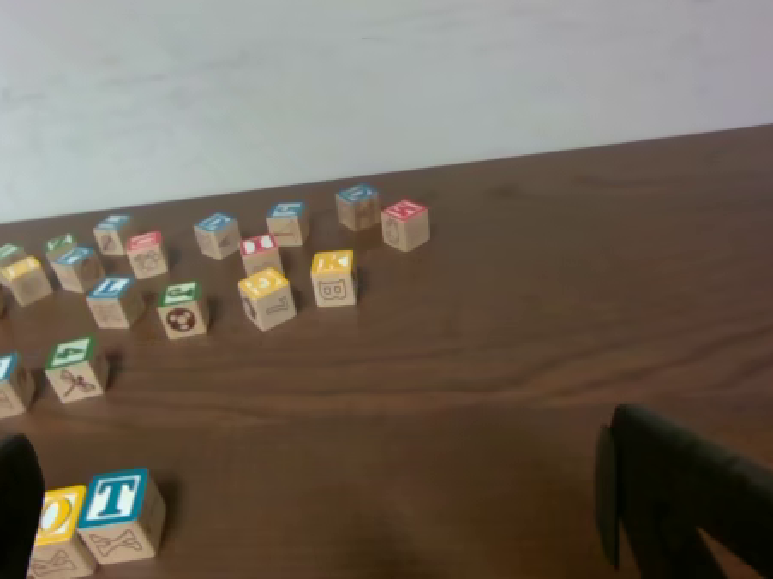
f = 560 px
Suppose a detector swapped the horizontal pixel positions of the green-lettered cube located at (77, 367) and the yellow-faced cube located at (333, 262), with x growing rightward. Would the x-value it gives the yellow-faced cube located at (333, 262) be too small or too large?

too small

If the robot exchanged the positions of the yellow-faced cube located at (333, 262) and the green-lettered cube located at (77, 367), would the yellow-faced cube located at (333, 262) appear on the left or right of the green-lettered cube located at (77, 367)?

left

